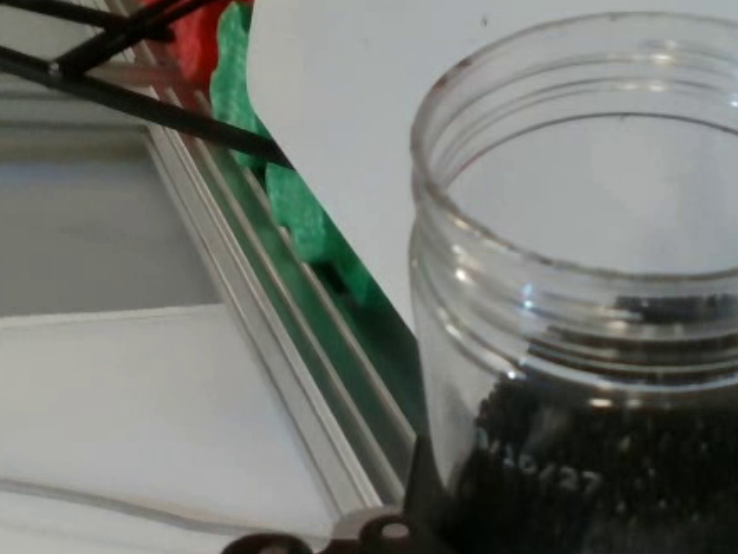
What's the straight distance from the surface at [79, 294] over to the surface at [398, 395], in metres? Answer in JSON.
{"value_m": 0.291}

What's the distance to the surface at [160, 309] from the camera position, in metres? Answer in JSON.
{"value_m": 0.819}

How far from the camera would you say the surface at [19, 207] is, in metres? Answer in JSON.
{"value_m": 0.890}

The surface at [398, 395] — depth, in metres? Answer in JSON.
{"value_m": 0.675}

